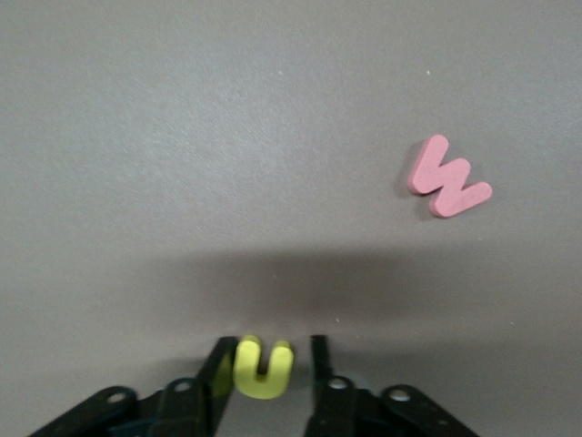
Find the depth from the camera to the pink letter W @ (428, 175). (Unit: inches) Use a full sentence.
Looking through the camera, the pink letter W @ (428, 175) is about 5.8 in away.
